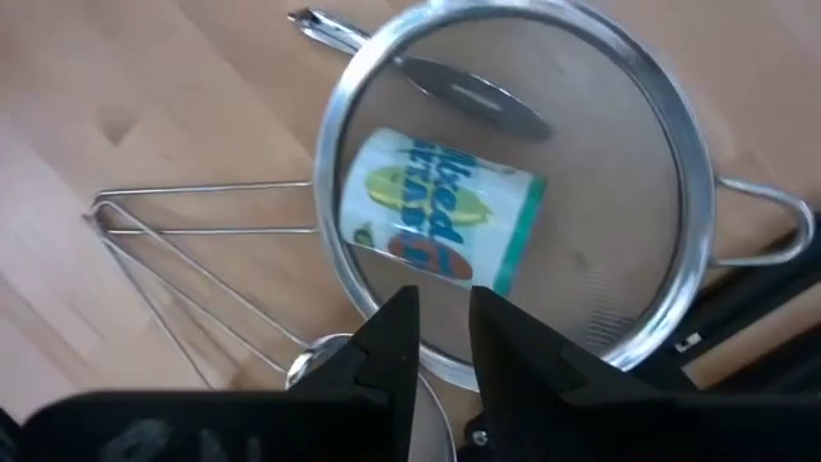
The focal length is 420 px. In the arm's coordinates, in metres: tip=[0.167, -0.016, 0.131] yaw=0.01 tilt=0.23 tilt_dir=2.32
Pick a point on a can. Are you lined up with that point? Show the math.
Can: at (441, 220)
Spot straight below the gripper: (457, 246)
Error right in the picture ~ -0.007 m
Error up in the picture ~ 0.011 m
Picture right, in the arm's axes = (cos(yaw), sin(yaw)) = (cos(0.01), sin(0.01)) = (1.000, 0.010)
Picture up, in the arm's axes = (-sin(yaw), cos(yaw)) = (-0.010, 1.000)
Move = error right * picture right + error up * picture up = -0.007 * (1.000, 0.010) + 0.011 * (-0.010, 1.000) = (-0.007, 0.011) m
Target = tip + move = (0.167, -0.016) + (-0.007, 0.011) = (0.160, -0.005) m
Length of the move = sqrt((-0.007)**2 + 0.011**2) = 0.013 m
Lined up (within 0.02 m)? 0.013 < 0.02, so yes
